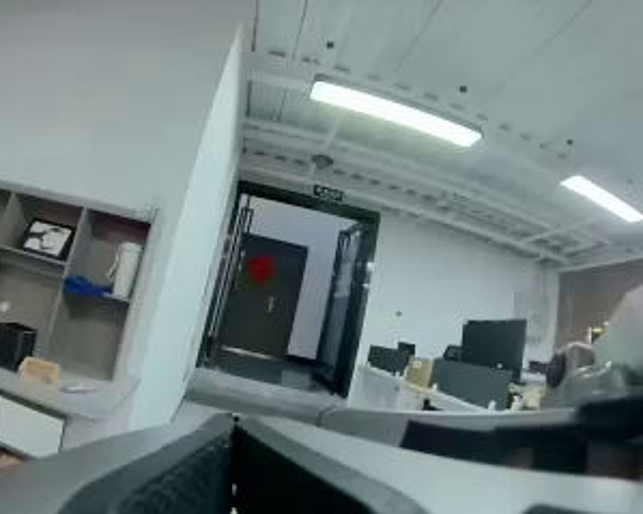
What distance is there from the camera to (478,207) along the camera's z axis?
4.022 m

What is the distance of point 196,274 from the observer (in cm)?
181.7

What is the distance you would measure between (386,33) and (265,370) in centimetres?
361.6

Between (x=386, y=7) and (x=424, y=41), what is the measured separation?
14.13 inches

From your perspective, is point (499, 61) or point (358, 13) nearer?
point (358, 13)

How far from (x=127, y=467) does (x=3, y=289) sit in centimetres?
137.6

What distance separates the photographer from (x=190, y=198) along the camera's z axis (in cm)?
120.7

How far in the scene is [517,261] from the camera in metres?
4.731

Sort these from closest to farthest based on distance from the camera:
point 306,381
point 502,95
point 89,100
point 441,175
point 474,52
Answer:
point 89,100 < point 474,52 < point 502,95 < point 441,175 < point 306,381

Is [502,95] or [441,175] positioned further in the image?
[441,175]

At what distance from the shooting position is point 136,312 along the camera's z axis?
946 millimetres

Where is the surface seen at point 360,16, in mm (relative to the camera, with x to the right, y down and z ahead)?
(312, -1461, 1783)

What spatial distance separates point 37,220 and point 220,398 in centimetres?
273.5

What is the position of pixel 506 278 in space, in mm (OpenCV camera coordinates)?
(2654, 296, 4617)

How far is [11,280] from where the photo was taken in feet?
2.806

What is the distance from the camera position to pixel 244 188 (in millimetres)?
3804

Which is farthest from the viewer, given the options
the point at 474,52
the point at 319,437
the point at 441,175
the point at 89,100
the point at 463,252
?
the point at 463,252

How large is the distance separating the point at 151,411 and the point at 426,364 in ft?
7.135

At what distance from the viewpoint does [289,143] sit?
119.12 inches

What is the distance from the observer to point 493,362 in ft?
7.224

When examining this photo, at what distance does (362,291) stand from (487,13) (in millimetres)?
3056

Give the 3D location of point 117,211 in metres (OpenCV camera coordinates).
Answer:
(-0.664, -0.155, 0.920)

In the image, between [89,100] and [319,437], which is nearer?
[319,437]
